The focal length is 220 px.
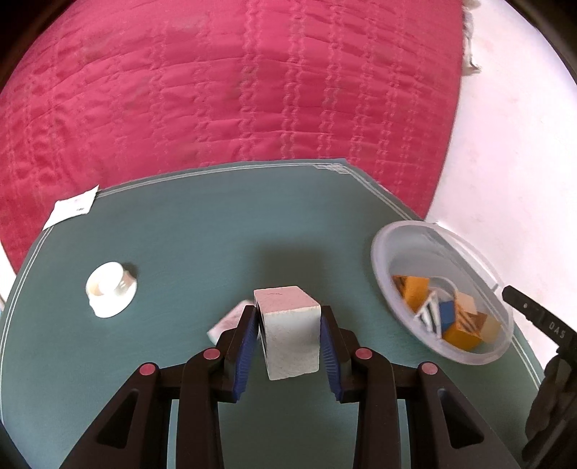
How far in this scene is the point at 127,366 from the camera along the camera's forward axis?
0.439ft

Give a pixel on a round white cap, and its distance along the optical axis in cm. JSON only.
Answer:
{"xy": [110, 288], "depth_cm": 16.4}

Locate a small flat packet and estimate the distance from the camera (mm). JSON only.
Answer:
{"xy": [227, 321], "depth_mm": 163}

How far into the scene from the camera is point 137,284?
0.200 m

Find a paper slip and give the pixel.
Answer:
[71,207]

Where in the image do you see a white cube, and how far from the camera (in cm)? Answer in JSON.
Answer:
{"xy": [288, 335], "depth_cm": 10.4}

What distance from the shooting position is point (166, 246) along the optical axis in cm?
25.0

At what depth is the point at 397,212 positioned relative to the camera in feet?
1.230

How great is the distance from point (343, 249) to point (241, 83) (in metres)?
0.402

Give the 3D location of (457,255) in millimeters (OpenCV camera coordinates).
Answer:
(269, 3, 283)

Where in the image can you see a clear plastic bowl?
(382, 273)

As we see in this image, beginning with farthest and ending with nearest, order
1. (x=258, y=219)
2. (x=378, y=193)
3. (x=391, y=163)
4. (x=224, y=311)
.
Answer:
(x=391, y=163), (x=378, y=193), (x=258, y=219), (x=224, y=311)

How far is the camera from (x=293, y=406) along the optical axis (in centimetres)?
13.6

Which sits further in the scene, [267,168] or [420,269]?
[267,168]

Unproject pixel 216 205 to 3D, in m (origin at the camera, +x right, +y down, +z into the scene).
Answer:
(-0.115, -0.075, 0.331)

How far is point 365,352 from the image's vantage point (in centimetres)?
7.6

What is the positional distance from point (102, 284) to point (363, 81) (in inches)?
25.92

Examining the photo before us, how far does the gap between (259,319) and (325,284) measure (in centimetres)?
12.4

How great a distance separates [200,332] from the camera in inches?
6.84

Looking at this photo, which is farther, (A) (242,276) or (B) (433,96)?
(B) (433,96)

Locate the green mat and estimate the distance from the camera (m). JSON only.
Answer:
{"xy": [180, 234], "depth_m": 0.270}

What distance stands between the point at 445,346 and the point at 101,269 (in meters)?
0.341

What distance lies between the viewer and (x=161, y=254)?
0.239 m
